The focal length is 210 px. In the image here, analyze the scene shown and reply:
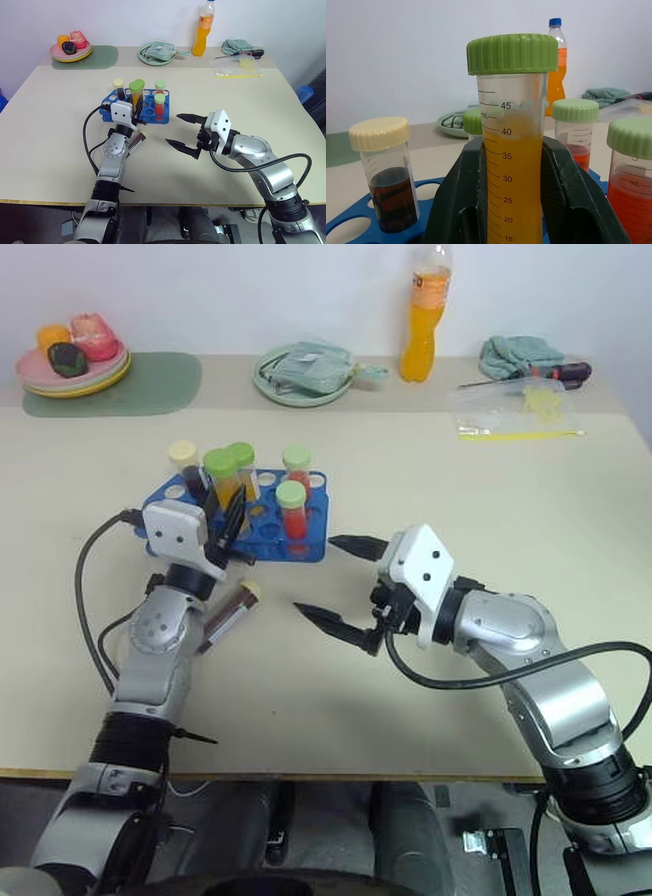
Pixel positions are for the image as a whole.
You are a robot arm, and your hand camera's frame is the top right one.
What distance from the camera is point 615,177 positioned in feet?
0.38

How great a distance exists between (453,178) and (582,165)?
0.13 m

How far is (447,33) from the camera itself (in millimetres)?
539

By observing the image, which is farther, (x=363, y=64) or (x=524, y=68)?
(x=363, y=64)

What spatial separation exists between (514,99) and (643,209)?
0.308 ft

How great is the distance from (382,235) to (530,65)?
0.15m

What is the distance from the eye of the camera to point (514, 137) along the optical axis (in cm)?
7.8

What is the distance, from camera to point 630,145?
4.02 inches

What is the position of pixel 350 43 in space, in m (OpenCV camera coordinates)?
(-0.321, -0.183, 0.488)

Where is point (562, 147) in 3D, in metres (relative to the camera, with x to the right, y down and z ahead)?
(0.027, 0.010, 0.079)

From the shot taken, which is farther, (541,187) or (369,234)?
(369,234)

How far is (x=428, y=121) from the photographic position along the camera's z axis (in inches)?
22.69

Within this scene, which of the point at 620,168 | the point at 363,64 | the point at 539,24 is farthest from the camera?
the point at 539,24

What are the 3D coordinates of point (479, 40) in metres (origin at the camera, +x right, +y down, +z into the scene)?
(-0.003, -0.027, 0.071)

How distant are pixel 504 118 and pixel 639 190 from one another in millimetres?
84

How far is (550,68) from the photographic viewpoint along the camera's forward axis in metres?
0.07

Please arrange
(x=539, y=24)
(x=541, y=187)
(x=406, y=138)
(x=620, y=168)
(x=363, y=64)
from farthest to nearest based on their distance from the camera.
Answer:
1. (x=539, y=24)
2. (x=363, y=64)
3. (x=406, y=138)
4. (x=620, y=168)
5. (x=541, y=187)

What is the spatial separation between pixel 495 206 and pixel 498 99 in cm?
4.6

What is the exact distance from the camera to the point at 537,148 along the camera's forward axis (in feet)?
0.27

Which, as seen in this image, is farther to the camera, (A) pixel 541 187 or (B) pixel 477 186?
(A) pixel 541 187

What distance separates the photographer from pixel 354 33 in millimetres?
487

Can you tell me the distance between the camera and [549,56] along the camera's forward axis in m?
0.07

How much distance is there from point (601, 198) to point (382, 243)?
5.45 inches
